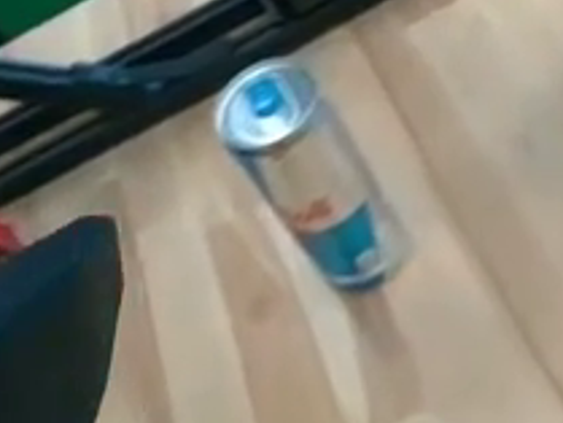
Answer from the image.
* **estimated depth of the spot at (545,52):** 20 inches.
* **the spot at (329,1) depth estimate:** 24 inches.
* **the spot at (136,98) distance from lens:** 24 inches.
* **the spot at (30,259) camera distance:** 4 inches.
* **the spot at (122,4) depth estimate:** 29 inches.
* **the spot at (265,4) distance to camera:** 25 inches.
